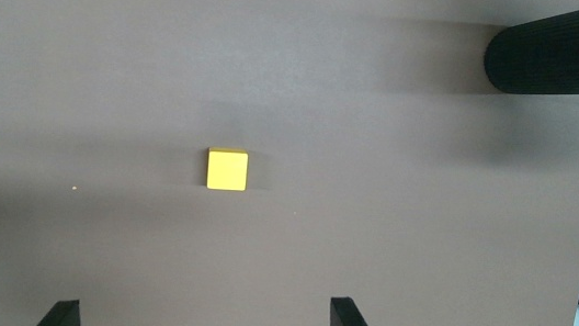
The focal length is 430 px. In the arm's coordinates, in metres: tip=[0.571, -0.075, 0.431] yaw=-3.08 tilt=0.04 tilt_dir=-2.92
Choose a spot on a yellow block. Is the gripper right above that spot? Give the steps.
Yellow block: at (227, 167)
Spot straight below the gripper: (210, 165)
Error right in the image ≈ 0.023 m
Error up in the image ≈ -0.002 m
Image right, in the arm's axes = (cos(yaw), sin(yaw)) = (cos(-3.08), sin(-3.08)) = (-0.998, -0.062)
Image up, in the arm's axes = (-sin(yaw), cos(yaw)) = (0.062, -0.998)
Move = error right × image right + error up × image up = 0.023 × (-0.998, -0.062) + (-0.002) × (0.062, -0.998) = (-0.023, 0.001) m
New position = tip + move = (0.571, -0.075) + (-0.023, 0.001) = (0.548, -0.074) m
Distance to move = √((-0.023)² + 0.001²) = 0.023 m
Lined up (within 0.02 m)? 0.023 ≥ 0.02, so no
